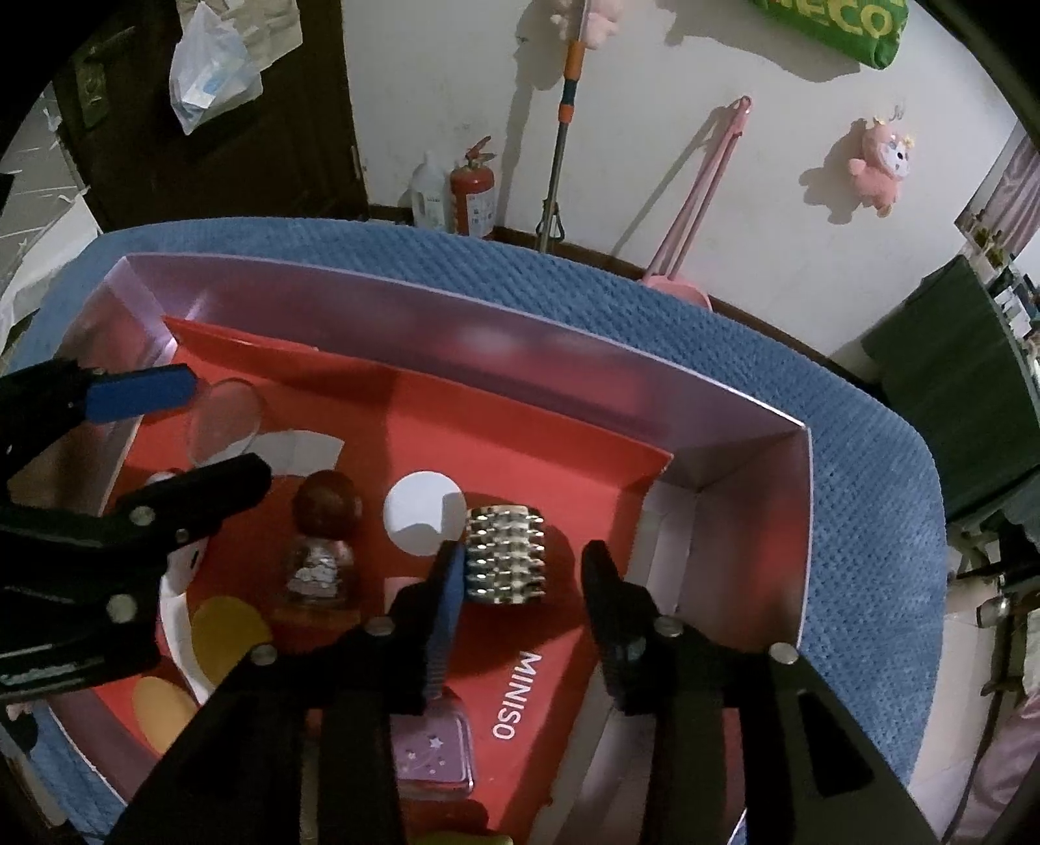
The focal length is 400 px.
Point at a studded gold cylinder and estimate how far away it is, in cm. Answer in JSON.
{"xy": [504, 535], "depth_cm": 12.2}
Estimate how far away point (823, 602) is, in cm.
14.3
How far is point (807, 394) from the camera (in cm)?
19.0
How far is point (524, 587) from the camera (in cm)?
11.7
